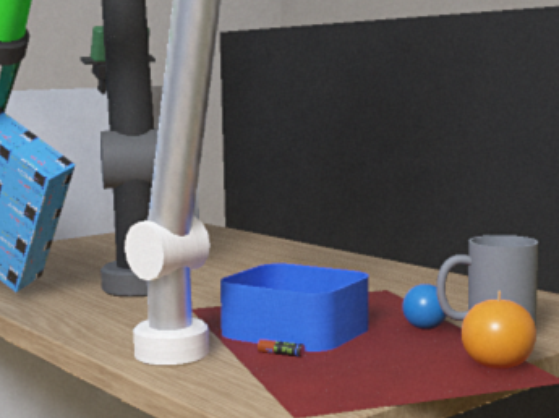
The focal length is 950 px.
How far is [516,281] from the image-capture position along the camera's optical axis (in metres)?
1.010

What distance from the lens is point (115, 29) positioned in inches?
50.57

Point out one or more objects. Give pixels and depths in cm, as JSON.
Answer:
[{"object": "battery", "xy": [281, 347], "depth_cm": 99.6}, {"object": "ball", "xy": [423, 307], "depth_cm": 106.4}, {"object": "bin", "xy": [295, 310], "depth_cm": 101.6}]

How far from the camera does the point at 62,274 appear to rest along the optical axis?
142.6 centimetres

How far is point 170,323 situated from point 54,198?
0.297 metres

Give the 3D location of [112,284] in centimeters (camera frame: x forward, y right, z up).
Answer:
(127.5, -22.5, -10.2)

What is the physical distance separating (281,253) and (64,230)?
43.3 centimetres

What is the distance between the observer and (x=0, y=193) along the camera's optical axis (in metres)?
1.192

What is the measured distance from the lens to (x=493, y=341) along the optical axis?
0.915 meters

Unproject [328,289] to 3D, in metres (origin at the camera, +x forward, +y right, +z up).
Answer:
(1.133, 0.058, -0.096)

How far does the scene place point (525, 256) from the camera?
100.9cm

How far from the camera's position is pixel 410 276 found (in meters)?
1.370

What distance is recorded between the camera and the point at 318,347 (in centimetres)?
101.4
